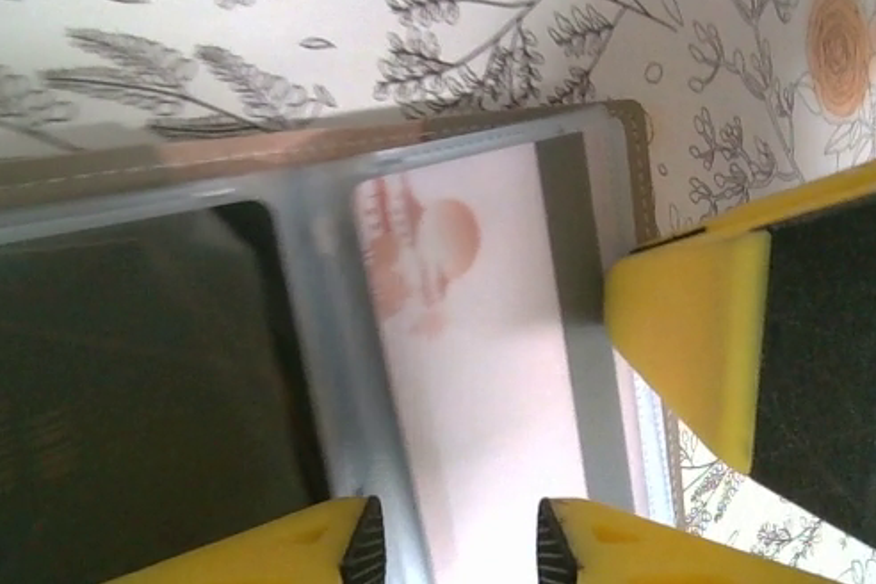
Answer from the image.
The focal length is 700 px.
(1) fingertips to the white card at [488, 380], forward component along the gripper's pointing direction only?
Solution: 2.9 centimetres
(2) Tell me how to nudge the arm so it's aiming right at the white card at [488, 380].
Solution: Right 0.5 centimetres, up 0.4 centimetres
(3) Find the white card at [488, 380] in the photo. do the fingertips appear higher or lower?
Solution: Lower
